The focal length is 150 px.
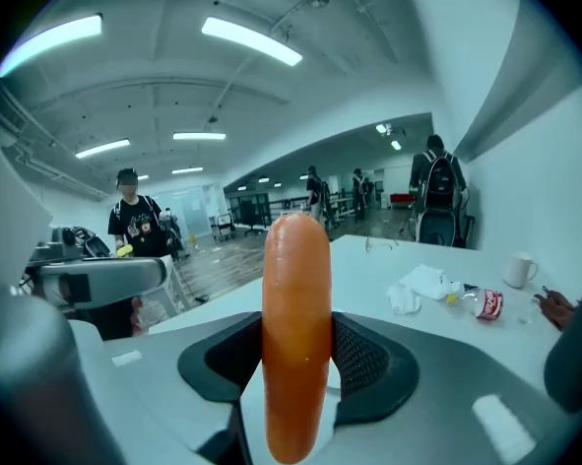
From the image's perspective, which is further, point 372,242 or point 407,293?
point 372,242

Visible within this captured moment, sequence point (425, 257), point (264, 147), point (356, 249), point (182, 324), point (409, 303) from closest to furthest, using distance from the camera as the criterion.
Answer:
point (409, 303) → point (182, 324) → point (425, 257) → point (356, 249) → point (264, 147)

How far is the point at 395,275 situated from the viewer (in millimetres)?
401

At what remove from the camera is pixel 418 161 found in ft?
3.430

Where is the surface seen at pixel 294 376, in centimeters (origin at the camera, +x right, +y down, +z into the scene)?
(0.2, 9.1, 7.1)

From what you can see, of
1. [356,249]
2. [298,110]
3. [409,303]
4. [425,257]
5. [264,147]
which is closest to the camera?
[409,303]

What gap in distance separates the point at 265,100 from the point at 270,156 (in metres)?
1.373

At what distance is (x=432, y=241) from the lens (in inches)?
40.18

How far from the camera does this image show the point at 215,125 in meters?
3.245

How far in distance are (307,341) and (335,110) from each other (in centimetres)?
317.5

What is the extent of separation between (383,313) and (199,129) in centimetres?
492.6

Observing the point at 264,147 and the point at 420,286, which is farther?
the point at 264,147

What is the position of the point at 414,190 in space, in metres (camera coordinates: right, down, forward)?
(1.242, -0.437, 1.228)

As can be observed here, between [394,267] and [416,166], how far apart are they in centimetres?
126.7

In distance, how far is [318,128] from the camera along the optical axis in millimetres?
2546

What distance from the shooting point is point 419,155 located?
102.6 cm

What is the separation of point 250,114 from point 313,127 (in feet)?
5.779

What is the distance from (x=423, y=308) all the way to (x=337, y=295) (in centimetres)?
21.8

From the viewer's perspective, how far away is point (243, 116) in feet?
10.440

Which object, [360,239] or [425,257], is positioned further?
[360,239]

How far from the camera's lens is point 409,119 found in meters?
1.543

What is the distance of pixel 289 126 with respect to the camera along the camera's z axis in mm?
3038

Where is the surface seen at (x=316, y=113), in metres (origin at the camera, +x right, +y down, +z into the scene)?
(0.475, -2.316, 2.467)
